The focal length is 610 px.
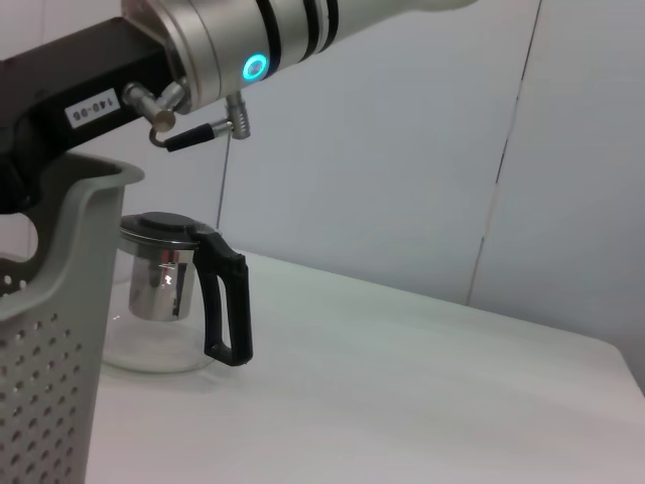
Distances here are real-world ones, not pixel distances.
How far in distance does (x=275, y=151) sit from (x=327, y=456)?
21.87 inches

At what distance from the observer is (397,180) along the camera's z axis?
88.0 cm

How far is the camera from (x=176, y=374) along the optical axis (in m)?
0.519

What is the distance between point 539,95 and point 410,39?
0.609ft

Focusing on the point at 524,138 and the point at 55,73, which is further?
the point at 524,138

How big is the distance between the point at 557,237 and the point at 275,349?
1.500 ft

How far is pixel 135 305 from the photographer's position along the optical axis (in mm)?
513

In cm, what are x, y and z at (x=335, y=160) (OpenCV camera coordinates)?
(2.8, -12.5, 89.3)

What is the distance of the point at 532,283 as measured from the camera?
870 mm

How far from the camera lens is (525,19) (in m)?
0.799

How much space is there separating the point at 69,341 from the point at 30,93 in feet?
0.366

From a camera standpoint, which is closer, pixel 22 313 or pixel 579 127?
pixel 22 313

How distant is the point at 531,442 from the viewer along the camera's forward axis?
0.514 metres

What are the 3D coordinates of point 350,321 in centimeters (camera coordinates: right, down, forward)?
(4.0, 8.8, 72.4)

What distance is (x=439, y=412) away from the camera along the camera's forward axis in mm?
537

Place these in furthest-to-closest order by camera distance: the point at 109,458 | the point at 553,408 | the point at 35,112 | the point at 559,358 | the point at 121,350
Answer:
the point at 559,358 > the point at 553,408 > the point at 121,350 > the point at 109,458 > the point at 35,112

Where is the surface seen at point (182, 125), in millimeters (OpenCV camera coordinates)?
(-186, -169, 861)

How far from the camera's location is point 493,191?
0.854m

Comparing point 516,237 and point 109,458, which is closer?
point 109,458

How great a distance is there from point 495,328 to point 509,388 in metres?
0.185

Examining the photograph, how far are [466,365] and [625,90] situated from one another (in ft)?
1.394

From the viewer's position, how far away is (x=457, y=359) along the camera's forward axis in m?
0.664

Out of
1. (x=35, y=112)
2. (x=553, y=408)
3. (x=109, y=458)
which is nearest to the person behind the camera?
(x=35, y=112)
